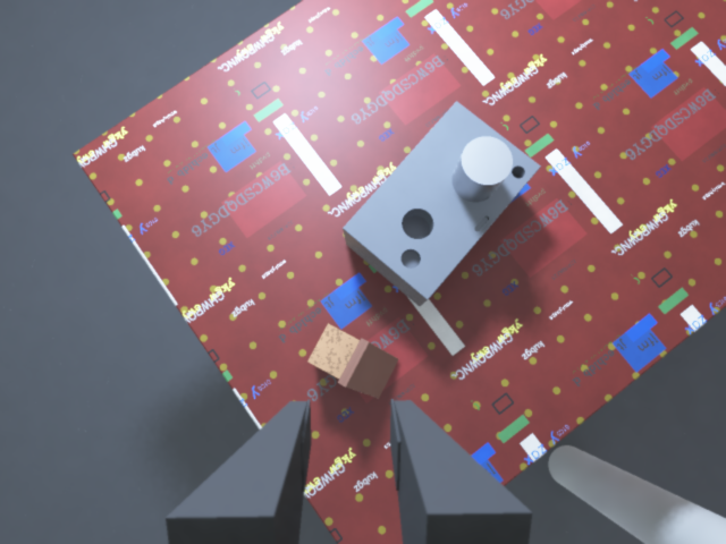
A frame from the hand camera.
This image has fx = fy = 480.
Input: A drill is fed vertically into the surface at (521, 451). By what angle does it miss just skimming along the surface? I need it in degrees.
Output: 90
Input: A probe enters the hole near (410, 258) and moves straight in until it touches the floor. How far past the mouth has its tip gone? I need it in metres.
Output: 0.011
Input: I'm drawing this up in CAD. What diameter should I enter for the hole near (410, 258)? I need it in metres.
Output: 0.019
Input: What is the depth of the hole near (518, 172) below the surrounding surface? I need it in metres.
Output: 0.019
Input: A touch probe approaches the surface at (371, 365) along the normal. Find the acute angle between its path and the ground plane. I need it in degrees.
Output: 28
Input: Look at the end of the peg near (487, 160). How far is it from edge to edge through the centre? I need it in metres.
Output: 0.046
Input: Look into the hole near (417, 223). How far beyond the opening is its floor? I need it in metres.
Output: 0.027
